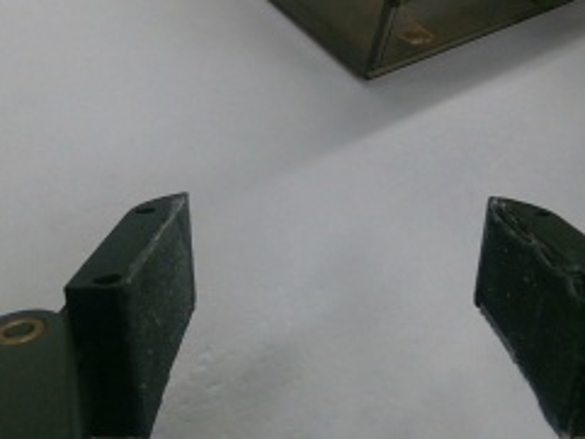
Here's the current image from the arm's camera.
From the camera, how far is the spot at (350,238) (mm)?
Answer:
165 millimeters.
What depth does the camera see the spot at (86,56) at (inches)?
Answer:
7.9 inches.
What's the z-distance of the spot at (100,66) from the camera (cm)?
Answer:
20.0 centimeters.
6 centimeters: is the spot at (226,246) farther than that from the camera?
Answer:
Yes.
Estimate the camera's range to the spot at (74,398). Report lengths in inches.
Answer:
2.4 inches.
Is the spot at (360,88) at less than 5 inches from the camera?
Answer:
No.
